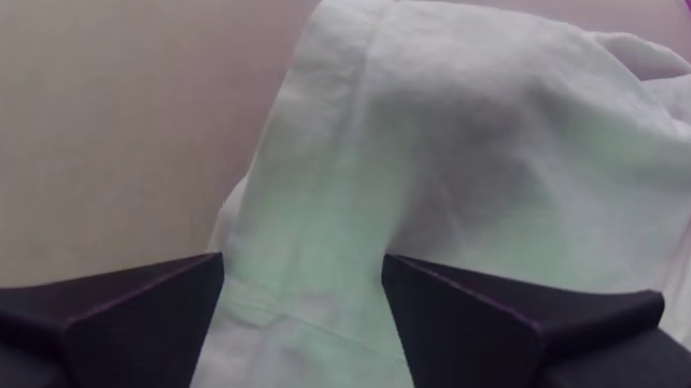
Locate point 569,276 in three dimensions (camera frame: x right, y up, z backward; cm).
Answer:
(8.3, -3.1, -11.6)

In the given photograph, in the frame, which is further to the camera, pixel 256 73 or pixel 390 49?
pixel 256 73

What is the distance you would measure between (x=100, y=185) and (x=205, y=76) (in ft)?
0.20

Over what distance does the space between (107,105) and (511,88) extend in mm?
158

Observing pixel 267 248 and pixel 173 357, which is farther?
pixel 267 248

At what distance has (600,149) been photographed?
11.9cm

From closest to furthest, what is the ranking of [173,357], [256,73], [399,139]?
[173,357] → [399,139] → [256,73]

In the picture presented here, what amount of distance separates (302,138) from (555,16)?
0.21 metres

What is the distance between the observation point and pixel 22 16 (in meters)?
0.13

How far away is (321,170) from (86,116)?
0.10 meters

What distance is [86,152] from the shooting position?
12.3 cm

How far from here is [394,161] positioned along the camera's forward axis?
11.1cm

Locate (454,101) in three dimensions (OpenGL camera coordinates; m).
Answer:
(0.035, 0.028, -0.110)

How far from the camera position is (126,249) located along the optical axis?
0.12 m

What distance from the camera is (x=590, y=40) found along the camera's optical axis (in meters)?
0.13

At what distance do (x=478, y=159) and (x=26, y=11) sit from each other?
0.24 meters

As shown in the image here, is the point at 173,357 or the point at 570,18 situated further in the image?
the point at 570,18

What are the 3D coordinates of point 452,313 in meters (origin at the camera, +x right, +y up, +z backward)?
(0.023, -0.025, -0.073)

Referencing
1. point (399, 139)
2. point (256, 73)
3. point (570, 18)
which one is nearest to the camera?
point (399, 139)

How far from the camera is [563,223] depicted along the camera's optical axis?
0.12m

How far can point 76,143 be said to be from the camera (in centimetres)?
12.3

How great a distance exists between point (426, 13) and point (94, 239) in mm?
150

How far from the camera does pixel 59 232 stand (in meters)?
0.11
